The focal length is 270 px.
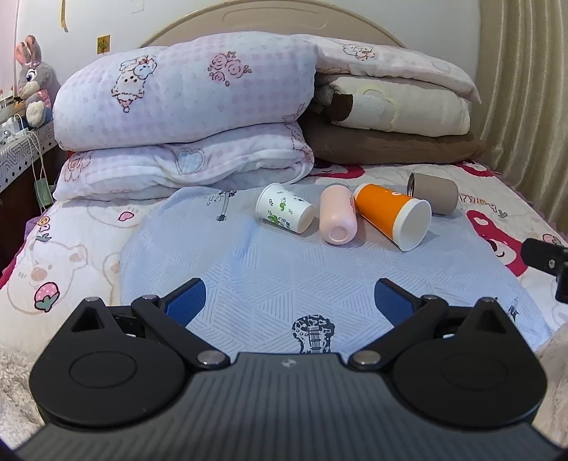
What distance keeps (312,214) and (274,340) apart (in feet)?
0.72

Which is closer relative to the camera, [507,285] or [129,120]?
[507,285]

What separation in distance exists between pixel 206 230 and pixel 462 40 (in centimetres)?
151.3

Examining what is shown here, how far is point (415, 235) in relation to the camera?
15.92 inches

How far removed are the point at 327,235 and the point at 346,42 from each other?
599 millimetres

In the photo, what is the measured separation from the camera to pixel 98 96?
0.41m

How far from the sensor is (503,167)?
39.08 inches

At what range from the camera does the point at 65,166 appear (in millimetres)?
479

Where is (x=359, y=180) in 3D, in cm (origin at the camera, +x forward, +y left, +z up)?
(65.8, -18.6, 10.4)

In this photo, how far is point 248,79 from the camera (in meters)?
0.47

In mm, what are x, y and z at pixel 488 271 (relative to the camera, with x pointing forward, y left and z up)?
(356, -351, -88)

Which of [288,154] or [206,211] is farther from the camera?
[288,154]

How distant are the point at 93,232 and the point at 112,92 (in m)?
0.30

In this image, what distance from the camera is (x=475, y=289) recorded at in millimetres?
326

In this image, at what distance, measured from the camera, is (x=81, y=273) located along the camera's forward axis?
36.2 centimetres

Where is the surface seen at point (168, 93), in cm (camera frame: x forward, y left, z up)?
(45.0, 23.4, 25.6)

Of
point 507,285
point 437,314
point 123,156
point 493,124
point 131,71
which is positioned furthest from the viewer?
point 493,124

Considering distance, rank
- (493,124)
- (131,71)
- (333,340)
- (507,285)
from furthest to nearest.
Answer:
(493,124), (131,71), (507,285), (333,340)

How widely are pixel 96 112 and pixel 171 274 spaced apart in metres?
0.39

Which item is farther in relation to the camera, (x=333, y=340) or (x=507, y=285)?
(x=507, y=285)

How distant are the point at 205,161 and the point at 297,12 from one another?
76.3 centimetres

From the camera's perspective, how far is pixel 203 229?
0.45 meters

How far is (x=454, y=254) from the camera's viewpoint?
39.6 centimetres
